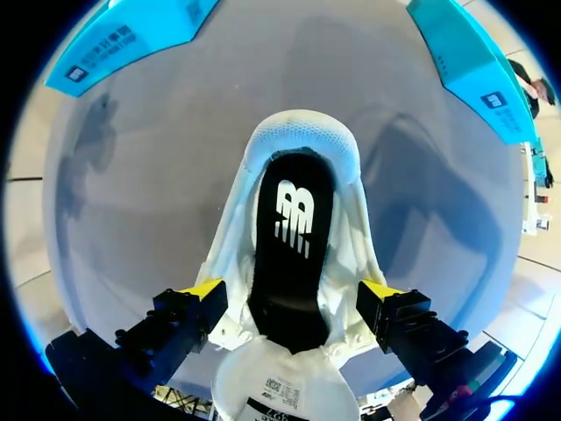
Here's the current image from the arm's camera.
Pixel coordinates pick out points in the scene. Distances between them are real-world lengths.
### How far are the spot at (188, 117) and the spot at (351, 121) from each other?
Roughly 180 millimeters.

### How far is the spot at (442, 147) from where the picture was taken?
Roughly 188 millimeters.

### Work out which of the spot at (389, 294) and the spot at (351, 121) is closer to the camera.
The spot at (389, 294).

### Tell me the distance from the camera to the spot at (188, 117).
Roughly 159 millimeters.

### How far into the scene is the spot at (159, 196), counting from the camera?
Roughly 166 millimeters.

